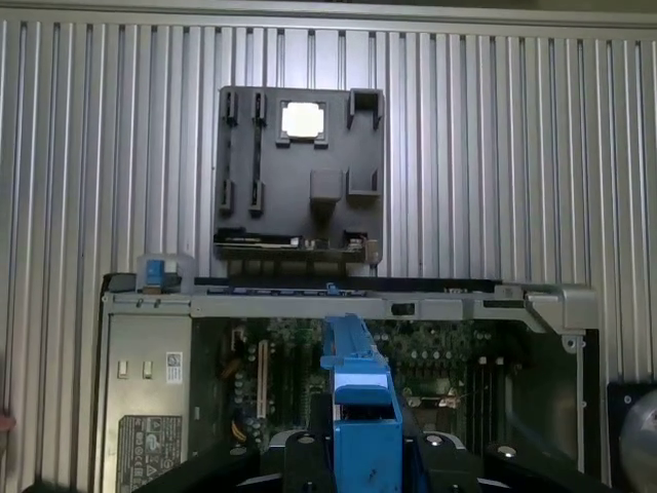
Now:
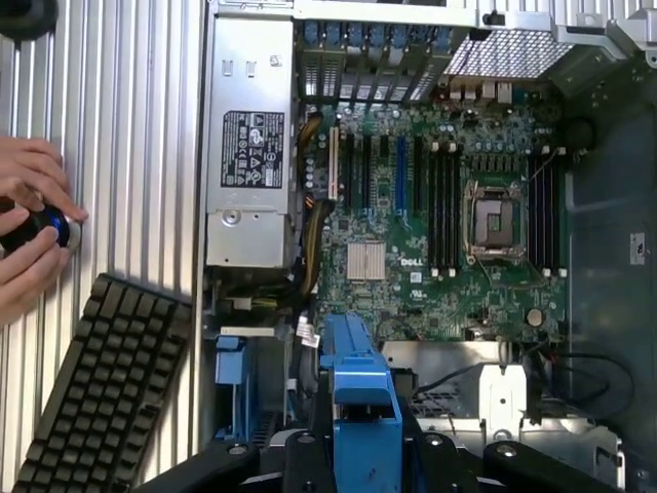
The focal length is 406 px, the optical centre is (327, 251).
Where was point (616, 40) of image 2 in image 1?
[535, 315]
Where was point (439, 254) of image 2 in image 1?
hidden
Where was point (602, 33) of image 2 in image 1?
[520, 306]
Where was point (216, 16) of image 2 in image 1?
[110, 315]
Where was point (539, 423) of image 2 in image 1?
out of view
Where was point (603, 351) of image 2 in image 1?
out of view
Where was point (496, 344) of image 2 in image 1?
out of view
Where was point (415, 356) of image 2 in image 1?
out of view
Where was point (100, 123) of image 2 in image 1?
[27, 326]
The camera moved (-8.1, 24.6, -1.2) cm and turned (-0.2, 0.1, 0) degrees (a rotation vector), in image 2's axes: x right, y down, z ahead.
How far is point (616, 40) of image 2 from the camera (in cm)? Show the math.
In image 1: (535, 315)
Lens distortion: small
Corrected for the turn = (535, 315) rotated by (0.2, -0.1, 0) degrees = (534, 313)
Shift in y = 313 - 40 = 273 px
Pixels from centre = 313 - 251 = 62 px
Depth = (focal length * move down - pixels from centre * move ahead) / shift = (406 * 24.6 - 62 * (-1.2)) / 273 = (9987.6 - (-74.4)) / 273 = 10062 / 273 = 36.9 cm
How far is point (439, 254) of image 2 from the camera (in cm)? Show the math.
In image 1: hidden, so can't triangulate
Depth ~ 48.3 cm
